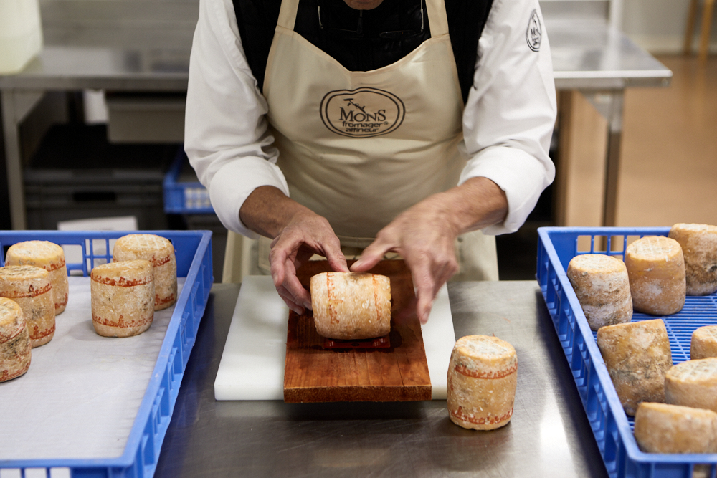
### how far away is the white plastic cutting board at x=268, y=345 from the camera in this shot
about 5.2 ft

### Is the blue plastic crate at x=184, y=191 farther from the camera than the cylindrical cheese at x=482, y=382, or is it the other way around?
the blue plastic crate

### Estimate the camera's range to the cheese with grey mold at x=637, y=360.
about 4.7 ft

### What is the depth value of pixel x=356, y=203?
about 6.1 ft

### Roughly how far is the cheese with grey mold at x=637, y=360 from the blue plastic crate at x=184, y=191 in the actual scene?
about 4.5 ft

